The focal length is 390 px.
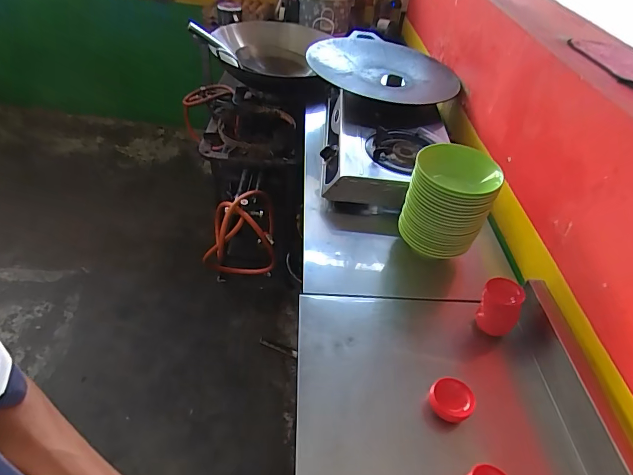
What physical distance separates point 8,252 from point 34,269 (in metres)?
0.168

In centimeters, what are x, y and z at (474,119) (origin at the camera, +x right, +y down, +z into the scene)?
(57.1, -42.3, 139.9)

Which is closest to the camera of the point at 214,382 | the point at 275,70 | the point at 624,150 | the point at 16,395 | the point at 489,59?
the point at 16,395

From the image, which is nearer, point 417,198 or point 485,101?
point 417,198

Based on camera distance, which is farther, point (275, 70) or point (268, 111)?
point (275, 70)

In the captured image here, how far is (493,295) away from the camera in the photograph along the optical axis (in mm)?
756

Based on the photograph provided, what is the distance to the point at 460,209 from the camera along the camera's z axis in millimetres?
807

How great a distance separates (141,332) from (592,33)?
1995 millimetres

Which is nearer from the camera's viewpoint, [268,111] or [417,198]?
[417,198]

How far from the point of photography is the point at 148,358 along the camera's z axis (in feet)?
5.514

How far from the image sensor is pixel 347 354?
2.484 ft

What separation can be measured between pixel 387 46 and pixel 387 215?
93.0cm

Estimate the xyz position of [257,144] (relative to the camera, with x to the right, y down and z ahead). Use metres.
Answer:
(-0.219, -0.345, 1.439)

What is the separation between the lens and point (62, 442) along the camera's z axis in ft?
1.125

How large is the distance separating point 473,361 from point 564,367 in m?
0.168

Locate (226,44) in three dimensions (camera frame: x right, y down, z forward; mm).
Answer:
(-393, -848, 1704)

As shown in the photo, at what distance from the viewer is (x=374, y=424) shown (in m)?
0.690

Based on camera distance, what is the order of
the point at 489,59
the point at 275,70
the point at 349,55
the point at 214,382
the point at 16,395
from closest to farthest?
1. the point at 16,395
2. the point at 489,59
3. the point at 349,55
4. the point at 214,382
5. the point at 275,70

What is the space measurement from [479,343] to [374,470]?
363mm

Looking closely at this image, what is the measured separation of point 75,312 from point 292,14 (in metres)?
2.013

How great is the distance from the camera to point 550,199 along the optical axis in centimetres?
87.1

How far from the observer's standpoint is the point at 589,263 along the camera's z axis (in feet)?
2.376

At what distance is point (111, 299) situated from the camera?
5.993 feet
